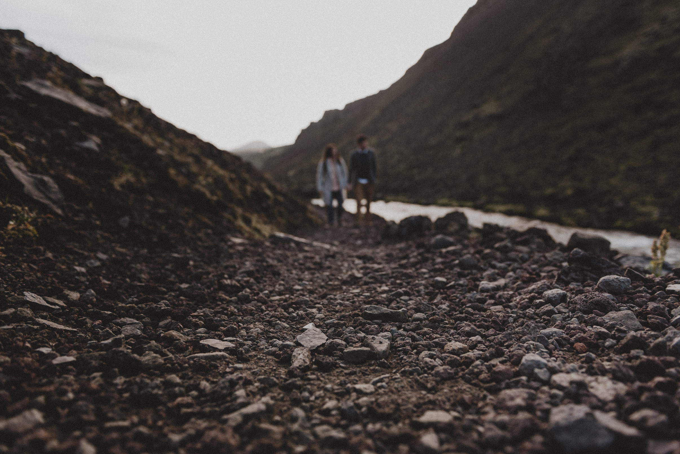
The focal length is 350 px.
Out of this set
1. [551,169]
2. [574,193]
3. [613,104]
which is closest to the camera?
[574,193]

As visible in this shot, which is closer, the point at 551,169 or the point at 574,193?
the point at 574,193

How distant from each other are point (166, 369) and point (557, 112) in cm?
4571

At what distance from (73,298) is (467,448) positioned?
15.5 ft

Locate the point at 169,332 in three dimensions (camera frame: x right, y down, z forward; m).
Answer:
(-1.90, 1.17, 3.91)

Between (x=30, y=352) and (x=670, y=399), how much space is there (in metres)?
4.96

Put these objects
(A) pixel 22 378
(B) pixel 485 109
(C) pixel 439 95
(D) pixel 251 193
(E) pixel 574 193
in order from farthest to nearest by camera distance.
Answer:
(C) pixel 439 95 → (B) pixel 485 109 → (E) pixel 574 193 → (D) pixel 251 193 → (A) pixel 22 378

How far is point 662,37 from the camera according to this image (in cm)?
3613

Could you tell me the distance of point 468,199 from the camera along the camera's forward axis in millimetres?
27424

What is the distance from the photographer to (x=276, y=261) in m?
8.27

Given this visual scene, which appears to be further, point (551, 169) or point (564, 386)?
point (551, 169)

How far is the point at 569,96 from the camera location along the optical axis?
39903mm

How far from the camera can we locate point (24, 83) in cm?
866

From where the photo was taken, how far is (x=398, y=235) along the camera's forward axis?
11.5 metres

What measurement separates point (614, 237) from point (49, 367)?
16096mm

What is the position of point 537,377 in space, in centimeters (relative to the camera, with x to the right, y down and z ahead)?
(169, 129, 298)

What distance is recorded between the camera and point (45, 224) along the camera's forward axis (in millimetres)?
5628

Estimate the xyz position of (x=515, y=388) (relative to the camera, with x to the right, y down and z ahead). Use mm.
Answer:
(1446, 1337, 2874)

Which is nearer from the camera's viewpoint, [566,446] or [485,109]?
[566,446]

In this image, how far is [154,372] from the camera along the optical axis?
3.20 meters

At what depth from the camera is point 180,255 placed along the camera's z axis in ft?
22.8

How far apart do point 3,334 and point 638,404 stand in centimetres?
512

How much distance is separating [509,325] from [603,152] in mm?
28078
